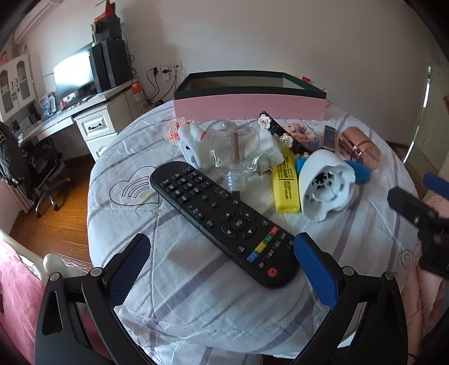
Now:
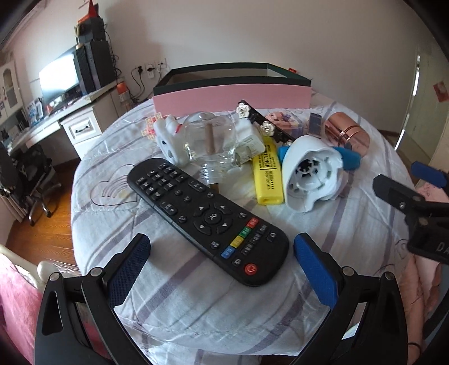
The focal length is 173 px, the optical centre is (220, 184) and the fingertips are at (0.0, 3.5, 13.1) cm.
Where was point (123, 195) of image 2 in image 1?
[144, 196]
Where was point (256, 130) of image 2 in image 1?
[276, 141]
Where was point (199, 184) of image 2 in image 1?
[224, 191]
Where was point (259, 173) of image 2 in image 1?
[278, 183]
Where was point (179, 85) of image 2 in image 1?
[199, 91]
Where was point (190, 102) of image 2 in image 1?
[210, 108]
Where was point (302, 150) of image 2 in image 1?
[319, 164]
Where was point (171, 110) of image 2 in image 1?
[191, 115]
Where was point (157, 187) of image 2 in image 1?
[183, 190]
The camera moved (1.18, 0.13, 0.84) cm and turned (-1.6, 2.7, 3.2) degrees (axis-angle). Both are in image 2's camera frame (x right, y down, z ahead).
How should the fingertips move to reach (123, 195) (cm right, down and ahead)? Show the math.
Match in image 1: (144, 196)
Lens distortion: too large to triangulate
Estimated depth ≈ 14.6 cm
Right of the camera ≈ -9.2 cm
Down from the camera ≈ 1.0 cm
Offset = (right, down, depth) − fingertips = (-9.2, 1.0, 14.6) − (0.0, 3.5, 13.1) = (-9.2, -2.5, 1.5) cm
Between the fingers? no
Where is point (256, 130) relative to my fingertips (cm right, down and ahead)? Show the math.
Match in image 1: (276, 141)
Lens distortion: small
Without the rotation = (276, 141) rotated by (1.6, -2.7, -3.2) degrees = (265, 134)
Parallax in x = 265 − 256 = 9 px, too small to triangulate
Estimated depth ≈ 15.9 cm
Right of the camera ≈ 3.5 cm
Down from the camera ≈ -5.2 cm
Offset = (right, down, depth) − fingertips = (3.5, -5.2, 15.9) − (0.0, 3.5, 13.1) = (3.5, -8.7, 2.8) cm
Between the fingers? no
